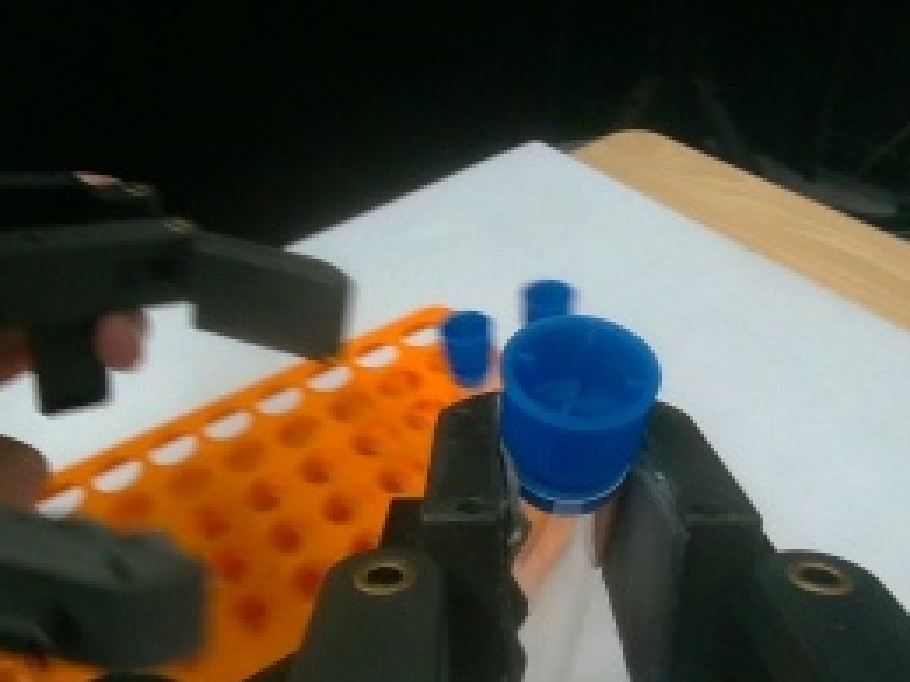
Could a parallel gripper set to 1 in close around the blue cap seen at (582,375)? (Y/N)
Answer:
Y
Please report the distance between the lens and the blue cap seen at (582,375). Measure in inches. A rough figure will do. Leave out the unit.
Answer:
3
